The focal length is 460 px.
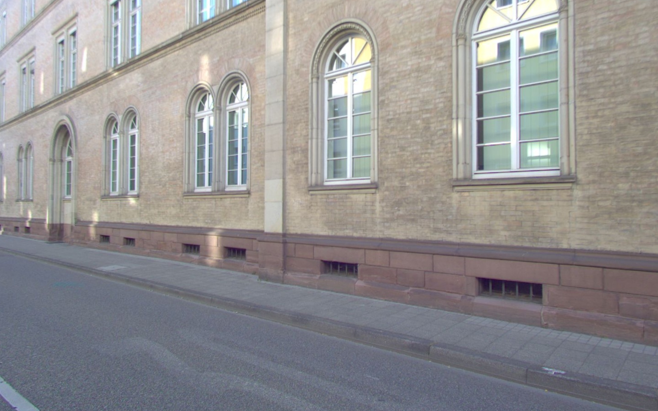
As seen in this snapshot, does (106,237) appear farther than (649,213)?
Yes

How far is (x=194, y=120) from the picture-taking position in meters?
11.9

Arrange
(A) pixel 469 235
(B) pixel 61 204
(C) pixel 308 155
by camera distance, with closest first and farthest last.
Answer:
(A) pixel 469 235
(C) pixel 308 155
(B) pixel 61 204

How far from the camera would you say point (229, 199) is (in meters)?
10.5

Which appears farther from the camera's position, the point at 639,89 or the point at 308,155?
the point at 308,155

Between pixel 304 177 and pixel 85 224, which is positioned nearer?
pixel 304 177

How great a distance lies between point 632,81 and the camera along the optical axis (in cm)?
519

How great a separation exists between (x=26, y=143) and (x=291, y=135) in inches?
745

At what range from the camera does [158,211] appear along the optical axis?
41.8 ft

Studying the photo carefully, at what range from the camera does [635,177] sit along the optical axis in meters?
5.16

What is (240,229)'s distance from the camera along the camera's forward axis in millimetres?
10248

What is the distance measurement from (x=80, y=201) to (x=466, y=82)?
50.0ft

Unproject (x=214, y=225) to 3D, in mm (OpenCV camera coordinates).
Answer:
(-2780, 478, 10941)

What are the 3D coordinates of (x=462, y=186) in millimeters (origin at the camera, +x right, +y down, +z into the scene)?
(1860, -261, 6446)

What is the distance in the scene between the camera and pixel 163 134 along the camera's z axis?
41.4 ft

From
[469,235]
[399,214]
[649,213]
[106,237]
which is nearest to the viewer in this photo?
[649,213]

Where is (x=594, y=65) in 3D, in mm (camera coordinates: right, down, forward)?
(3077, -1578, 5397)

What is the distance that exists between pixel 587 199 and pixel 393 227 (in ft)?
8.85

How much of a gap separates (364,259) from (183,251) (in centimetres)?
621

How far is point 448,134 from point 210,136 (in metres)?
7.08

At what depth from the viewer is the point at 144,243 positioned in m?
13.1

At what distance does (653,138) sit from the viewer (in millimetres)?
5073

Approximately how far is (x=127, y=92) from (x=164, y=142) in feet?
9.86
